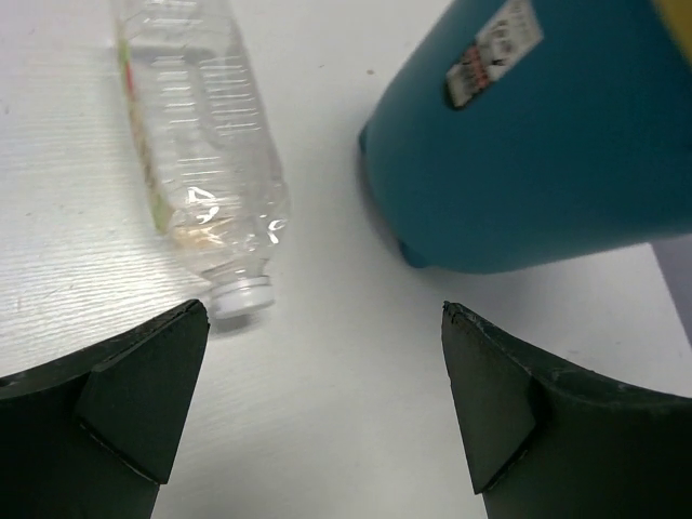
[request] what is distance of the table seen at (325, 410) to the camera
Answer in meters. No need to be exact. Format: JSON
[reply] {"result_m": 0.32}
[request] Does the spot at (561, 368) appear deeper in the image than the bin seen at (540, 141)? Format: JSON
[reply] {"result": false}
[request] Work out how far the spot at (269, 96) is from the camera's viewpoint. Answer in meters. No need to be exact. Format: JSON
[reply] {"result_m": 0.37}
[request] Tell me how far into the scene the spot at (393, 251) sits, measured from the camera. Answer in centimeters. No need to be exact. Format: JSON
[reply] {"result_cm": 39}
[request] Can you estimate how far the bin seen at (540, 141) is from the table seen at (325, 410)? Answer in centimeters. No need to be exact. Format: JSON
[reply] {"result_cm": 23}
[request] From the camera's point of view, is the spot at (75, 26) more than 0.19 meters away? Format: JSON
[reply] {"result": true}
